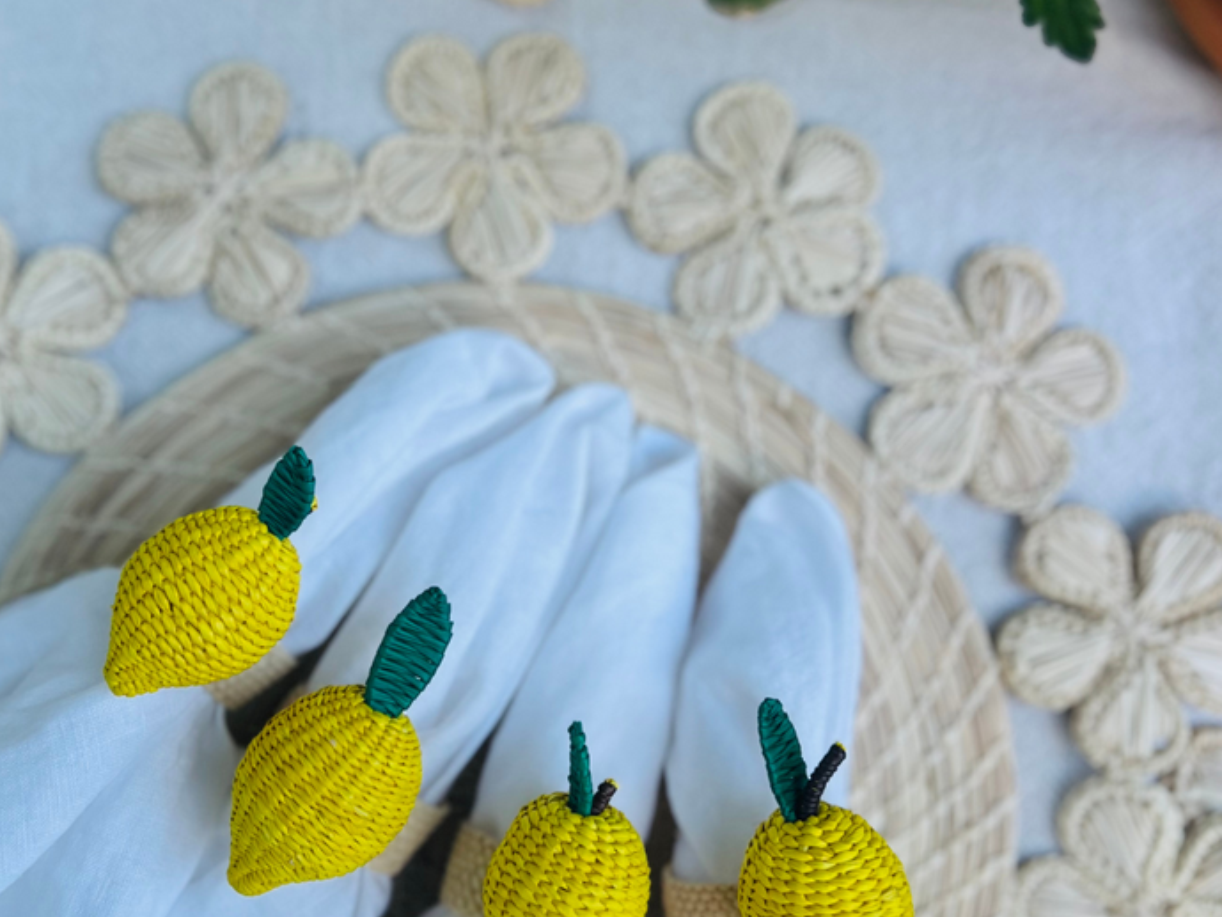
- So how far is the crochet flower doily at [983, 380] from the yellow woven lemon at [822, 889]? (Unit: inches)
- The distance is about 9 in.
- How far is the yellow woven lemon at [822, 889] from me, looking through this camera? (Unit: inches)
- Close to 18 in.
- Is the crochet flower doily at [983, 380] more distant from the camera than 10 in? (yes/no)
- yes
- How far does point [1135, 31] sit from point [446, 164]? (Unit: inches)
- Roughly 10 in.
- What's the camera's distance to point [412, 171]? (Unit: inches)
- It's about 24 in away.
